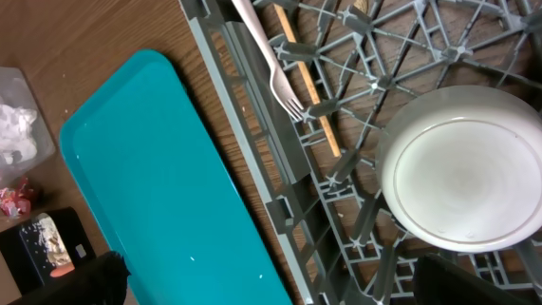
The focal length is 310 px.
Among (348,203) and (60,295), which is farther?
(348,203)

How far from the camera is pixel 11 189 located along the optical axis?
2.073ft

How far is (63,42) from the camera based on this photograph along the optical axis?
477 mm

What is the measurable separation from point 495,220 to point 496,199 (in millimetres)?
14

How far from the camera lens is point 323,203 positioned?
0.323 metres

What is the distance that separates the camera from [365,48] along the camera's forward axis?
0.920 feet

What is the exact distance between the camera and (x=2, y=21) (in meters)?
0.536

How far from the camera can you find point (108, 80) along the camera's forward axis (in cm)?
42.6

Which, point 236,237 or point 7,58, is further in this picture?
point 7,58

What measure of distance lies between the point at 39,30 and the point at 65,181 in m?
0.258

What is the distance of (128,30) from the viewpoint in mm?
413

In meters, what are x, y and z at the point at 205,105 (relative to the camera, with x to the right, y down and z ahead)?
(-0.081, -0.058, 0.383)

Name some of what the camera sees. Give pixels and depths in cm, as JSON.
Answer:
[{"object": "dishwasher rack", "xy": [282, 213], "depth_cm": 26.9}]

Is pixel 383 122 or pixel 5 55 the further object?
pixel 5 55

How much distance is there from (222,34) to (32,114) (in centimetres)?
45.3

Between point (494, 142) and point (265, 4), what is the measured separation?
23.0cm

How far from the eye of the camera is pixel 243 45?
11.10 inches

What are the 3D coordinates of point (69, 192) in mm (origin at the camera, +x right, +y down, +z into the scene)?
(-373, 74, 564)
